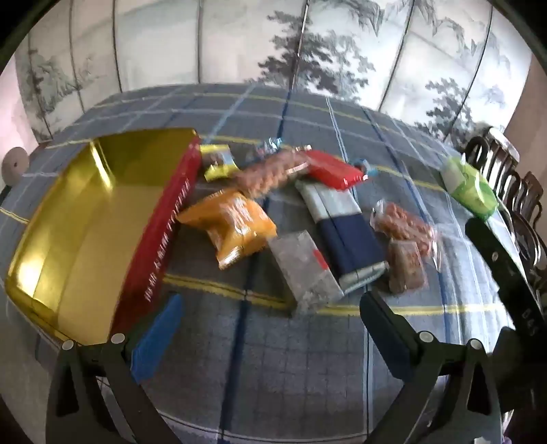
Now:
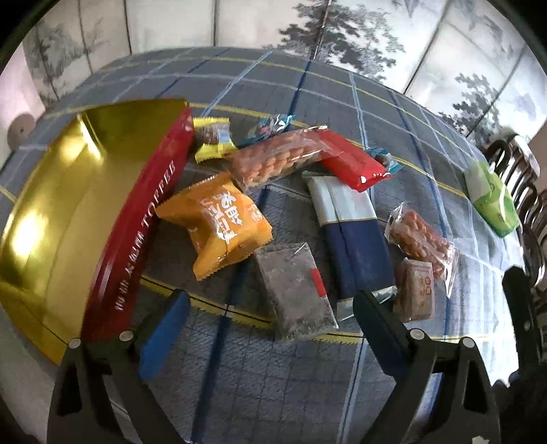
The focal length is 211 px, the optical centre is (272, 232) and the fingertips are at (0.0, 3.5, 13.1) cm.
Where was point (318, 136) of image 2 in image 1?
[304, 153]
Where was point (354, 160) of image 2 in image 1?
[336, 169]
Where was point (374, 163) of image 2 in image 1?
[354, 169]
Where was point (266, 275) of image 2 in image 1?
[278, 257]
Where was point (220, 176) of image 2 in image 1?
[229, 190]
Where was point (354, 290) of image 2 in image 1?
[352, 268]
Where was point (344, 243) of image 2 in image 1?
[337, 233]
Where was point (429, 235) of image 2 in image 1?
[410, 221]
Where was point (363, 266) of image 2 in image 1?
[356, 249]
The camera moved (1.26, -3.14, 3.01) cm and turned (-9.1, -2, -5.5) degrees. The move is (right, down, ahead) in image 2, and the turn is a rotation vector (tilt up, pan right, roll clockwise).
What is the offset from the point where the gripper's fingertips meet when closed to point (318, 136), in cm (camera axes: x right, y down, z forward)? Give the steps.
In image 1: (304, 153)
Lens distortion: too large to triangulate
Depth by eye ≈ 20.1 cm
Right of the camera ≈ 4.8 cm
Down from the camera ≈ -10.1 cm
Offset = (right, down, depth) - fingertips = (4.8, -10.1, 20.1) - (0.0, 3.5, 13.1) = (4.8, -13.6, 7.0) cm
Between the fingers? no
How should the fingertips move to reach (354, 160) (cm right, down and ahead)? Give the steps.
In image 1: (336, 169)
Lens distortion: too large to triangulate
Depth by eye ≈ 17.9 cm
Right of the camera ≈ 7.6 cm
Down from the camera ≈ -6.7 cm
Offset = (right, down, depth) - fingertips = (7.6, -6.7, 17.9) - (0.0, 3.5, 13.1) = (7.6, -10.2, 4.8) cm
Between the fingers? no
